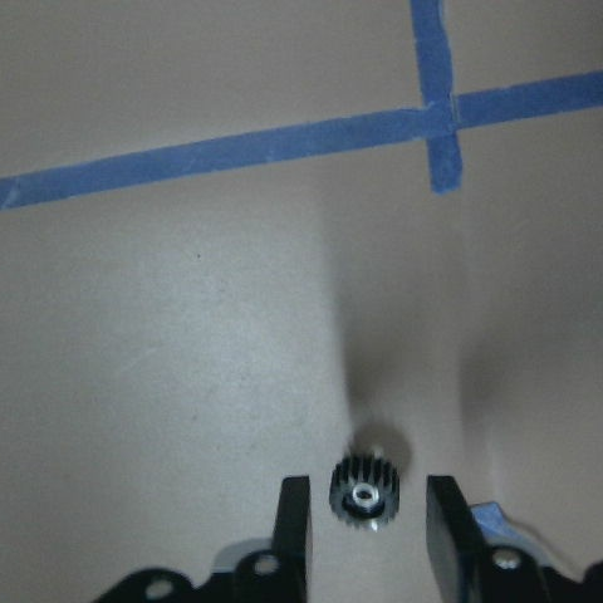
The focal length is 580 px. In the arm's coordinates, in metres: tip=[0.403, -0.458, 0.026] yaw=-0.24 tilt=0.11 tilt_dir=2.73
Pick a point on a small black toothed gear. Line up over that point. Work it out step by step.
Small black toothed gear: at (364, 484)
Spot straight below the gripper: (370, 479)
Error right in the image ≈ -0.002 m
Error up in the image ≈ -0.001 m
Image right, in the arm's axes = (cos(yaw), sin(yaw)) = (cos(-0.24), sin(-0.24)) = (0.971, -0.238)
Image up, in the arm's axes = (-sin(yaw), cos(yaw)) = (0.238, 0.971)
Move = error right × image right + error up × image up = -0.002 × (0.971, -0.238) + (-0.001) × (0.238, 0.971) = (-0.002, 0.000) m
Goal = tip + move = (0.403, -0.458) + (-0.002, 0.000) = (0.401, -0.458) m
Length of the move = √((-0.002)² + 0.000²) = 0.002 m
Lined up before the move (within 0.02 m)? 0.002 < 0.02, so yes
